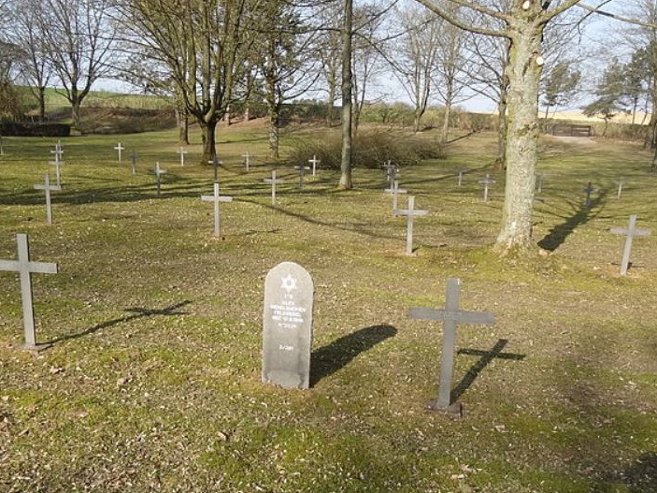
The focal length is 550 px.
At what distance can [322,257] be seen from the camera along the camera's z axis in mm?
10514

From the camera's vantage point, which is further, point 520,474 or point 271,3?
point 271,3

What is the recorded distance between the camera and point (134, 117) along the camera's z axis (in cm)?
5851

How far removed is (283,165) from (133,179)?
31.2ft

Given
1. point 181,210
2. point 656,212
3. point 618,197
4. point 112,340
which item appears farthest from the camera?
point 618,197

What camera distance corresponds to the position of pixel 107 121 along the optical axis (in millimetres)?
56276

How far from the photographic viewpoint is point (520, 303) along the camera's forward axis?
27.0 ft

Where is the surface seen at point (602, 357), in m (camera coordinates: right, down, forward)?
(3.07, 1.26, 6.46)

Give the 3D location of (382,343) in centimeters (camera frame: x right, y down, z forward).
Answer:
(62, 113, 646)

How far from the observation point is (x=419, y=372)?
5.75m

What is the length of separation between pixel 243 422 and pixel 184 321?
249 centimetres

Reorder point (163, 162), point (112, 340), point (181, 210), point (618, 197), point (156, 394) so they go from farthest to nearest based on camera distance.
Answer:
point (163, 162)
point (618, 197)
point (181, 210)
point (112, 340)
point (156, 394)

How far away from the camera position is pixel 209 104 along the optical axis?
71.9 ft

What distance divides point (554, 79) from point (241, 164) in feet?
98.4

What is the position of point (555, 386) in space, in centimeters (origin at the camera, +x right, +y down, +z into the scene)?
(225, 140, 567)

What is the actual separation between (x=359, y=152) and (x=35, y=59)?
34534mm

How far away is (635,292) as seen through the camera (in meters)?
9.22

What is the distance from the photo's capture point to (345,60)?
63.2ft

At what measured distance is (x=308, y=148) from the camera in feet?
97.4

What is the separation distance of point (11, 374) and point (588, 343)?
6.38m

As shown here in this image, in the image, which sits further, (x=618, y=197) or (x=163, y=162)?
(x=163, y=162)

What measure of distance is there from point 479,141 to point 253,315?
46.5 metres

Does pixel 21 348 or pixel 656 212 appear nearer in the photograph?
pixel 21 348
